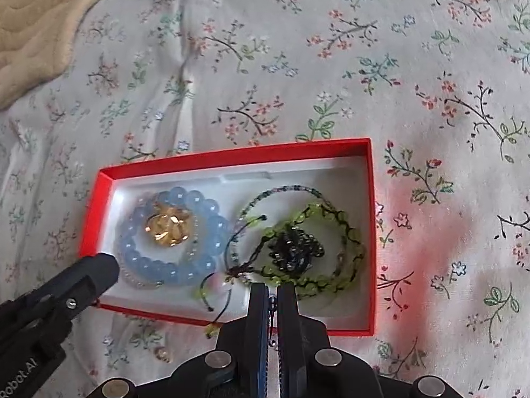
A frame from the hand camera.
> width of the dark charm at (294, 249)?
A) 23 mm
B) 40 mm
A)
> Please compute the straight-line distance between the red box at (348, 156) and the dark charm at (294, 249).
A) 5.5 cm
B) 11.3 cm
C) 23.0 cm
A)
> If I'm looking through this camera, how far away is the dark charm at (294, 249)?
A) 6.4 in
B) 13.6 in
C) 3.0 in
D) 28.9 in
A)
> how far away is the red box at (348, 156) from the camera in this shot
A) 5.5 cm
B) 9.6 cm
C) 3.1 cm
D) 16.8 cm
D)
